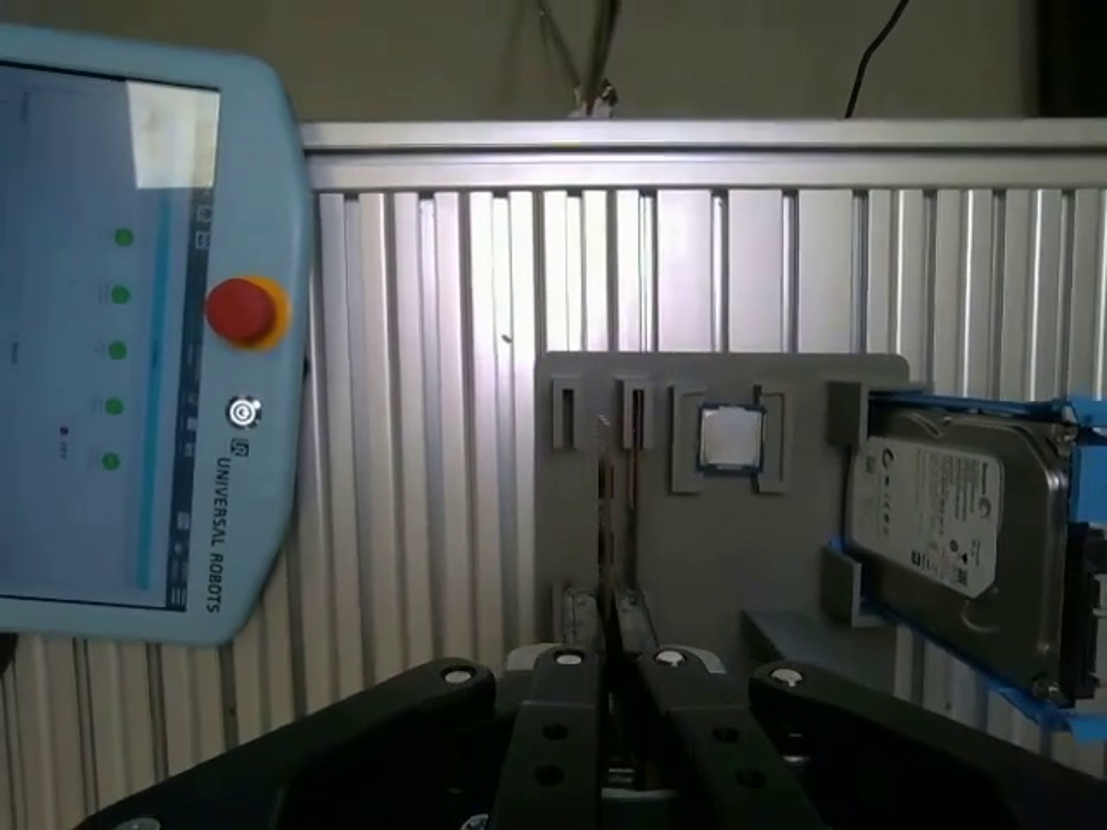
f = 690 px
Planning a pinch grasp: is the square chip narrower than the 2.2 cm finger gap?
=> No
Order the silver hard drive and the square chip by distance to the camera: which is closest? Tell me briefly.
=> The silver hard drive is in front.
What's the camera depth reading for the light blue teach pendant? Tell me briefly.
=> 33.6 cm, roughly.
